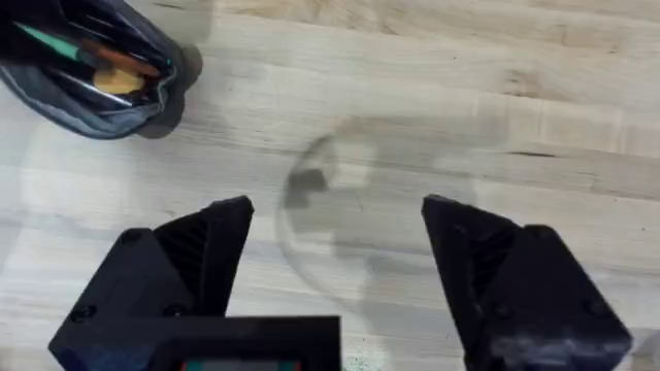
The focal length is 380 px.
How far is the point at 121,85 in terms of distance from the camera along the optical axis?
0.356m

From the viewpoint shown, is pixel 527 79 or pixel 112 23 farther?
pixel 527 79

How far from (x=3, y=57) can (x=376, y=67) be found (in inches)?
12.76

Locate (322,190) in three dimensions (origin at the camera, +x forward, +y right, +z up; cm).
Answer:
(40.0, -1.3, -1.1)

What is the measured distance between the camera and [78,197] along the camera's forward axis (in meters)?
0.399

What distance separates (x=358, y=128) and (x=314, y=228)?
11.6 cm

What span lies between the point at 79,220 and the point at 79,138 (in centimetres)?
8.7

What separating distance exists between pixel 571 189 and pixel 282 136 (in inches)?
12.33

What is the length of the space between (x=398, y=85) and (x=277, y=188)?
166 mm

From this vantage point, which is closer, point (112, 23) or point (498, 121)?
point (112, 23)

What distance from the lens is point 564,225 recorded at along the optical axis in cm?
40.5

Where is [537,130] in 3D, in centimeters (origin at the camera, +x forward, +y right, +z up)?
(39.6, 21.4, 5.2)

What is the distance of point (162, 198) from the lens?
0.400 meters

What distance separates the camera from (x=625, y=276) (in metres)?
0.411

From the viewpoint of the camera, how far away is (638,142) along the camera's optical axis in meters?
0.398

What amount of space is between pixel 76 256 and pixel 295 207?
241 millimetres

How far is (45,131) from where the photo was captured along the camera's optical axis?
0.393 metres

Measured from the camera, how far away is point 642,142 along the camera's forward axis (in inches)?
15.66

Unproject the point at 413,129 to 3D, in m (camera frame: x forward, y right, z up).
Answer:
(0.395, 0.082, 0.053)

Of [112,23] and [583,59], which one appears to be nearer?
[112,23]

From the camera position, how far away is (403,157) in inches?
15.66
